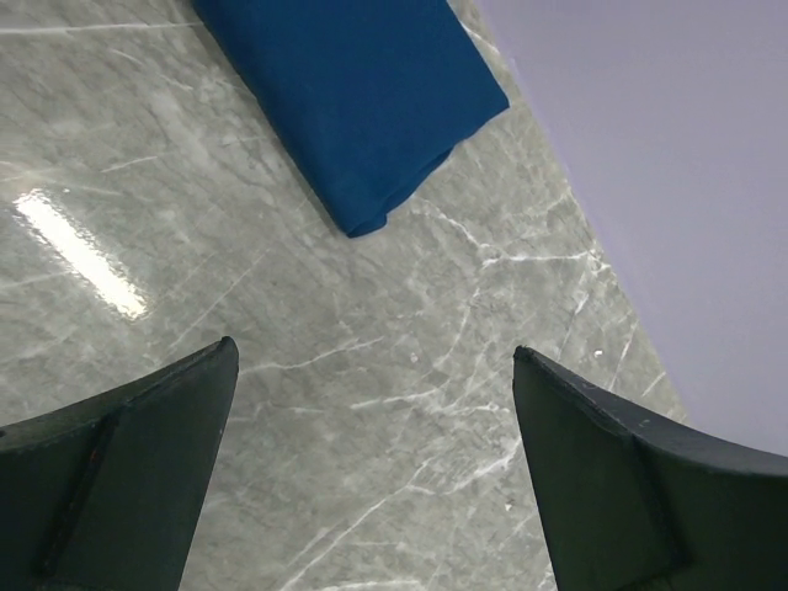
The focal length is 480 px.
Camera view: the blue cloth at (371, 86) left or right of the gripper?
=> left
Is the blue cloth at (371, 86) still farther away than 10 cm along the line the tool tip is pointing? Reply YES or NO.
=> YES
